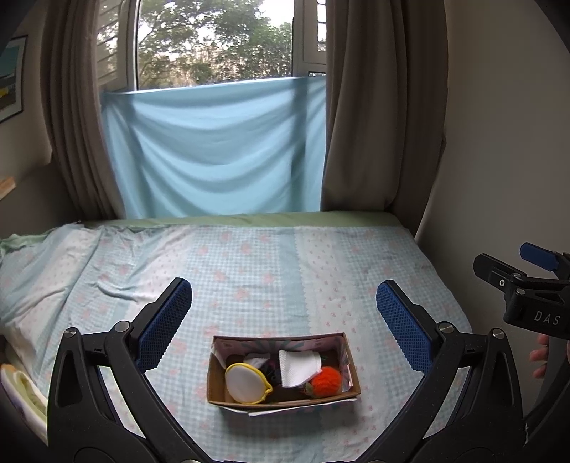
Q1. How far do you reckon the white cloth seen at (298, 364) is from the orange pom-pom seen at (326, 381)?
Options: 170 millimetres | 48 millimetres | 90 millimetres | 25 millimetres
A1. 90 millimetres

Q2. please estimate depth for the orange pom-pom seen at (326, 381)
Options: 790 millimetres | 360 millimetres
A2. 360 millimetres

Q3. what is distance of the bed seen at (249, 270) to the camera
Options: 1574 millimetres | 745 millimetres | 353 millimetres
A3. 745 millimetres

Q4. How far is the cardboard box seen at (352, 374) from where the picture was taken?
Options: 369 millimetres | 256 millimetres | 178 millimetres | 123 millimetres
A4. 369 millimetres

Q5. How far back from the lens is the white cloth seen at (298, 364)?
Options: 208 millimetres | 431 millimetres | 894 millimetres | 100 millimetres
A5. 431 millimetres

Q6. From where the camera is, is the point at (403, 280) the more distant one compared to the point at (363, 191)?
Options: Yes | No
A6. No

